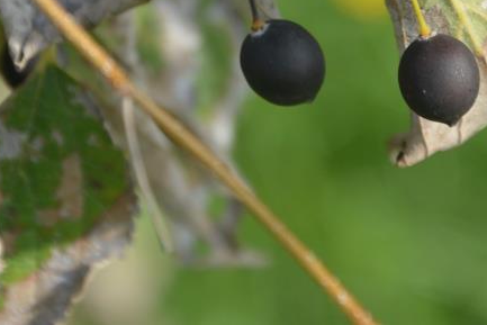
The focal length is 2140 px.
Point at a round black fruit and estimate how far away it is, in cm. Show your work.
Pixel: (439, 78)
Edge pixels: (426, 37), (452, 125)
Size in the image = √((452 − 426)² + (125 − 37)²) = 92 px
Actual size ≈ 1.0 cm
Depth = focal length × actual size / size in the image = 2140 × 1.0 / 92 = 23.3 cm
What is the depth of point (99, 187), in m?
0.27
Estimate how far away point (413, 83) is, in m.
0.24
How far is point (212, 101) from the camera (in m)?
0.30
